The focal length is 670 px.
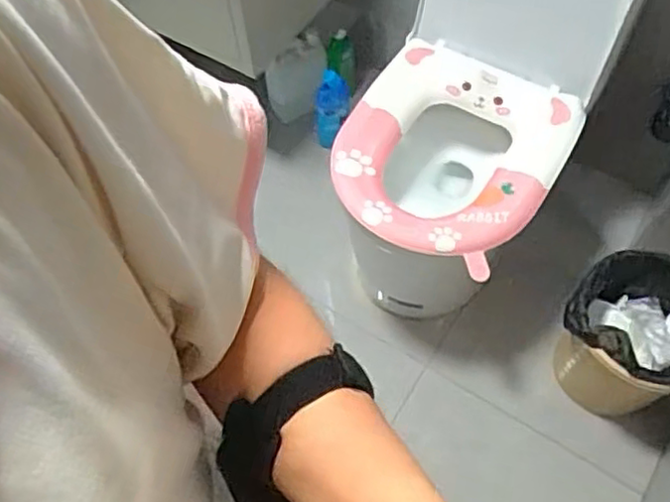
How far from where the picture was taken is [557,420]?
1.385m

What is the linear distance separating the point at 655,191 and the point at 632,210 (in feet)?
0.196

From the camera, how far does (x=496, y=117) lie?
1.251 metres

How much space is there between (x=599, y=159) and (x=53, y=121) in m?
1.402

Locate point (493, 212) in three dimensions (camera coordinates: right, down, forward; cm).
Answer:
(27.0, -6.5, 112.9)

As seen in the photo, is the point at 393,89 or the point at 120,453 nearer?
the point at 120,453

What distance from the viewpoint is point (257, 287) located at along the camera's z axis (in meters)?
0.366

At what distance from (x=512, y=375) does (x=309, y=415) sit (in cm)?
121.4

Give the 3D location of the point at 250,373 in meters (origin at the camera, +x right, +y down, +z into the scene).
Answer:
(-0.041, 0.060, 0.327)

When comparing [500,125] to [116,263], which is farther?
[500,125]

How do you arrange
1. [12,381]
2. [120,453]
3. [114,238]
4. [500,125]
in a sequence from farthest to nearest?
[500,125] > [114,238] > [120,453] > [12,381]

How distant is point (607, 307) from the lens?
1294 mm

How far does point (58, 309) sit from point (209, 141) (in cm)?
13.2

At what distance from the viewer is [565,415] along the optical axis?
1384mm

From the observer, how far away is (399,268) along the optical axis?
1.516 metres

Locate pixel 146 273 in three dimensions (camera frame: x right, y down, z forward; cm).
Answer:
(-7.2, 0.8, 25.4)

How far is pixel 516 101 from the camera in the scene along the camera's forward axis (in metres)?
1.218

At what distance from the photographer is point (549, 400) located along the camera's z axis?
1406 millimetres

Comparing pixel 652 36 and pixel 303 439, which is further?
pixel 652 36

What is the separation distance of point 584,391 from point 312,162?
0.822 meters

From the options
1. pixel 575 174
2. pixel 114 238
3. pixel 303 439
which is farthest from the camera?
pixel 575 174

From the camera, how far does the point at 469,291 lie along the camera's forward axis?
4.864 ft
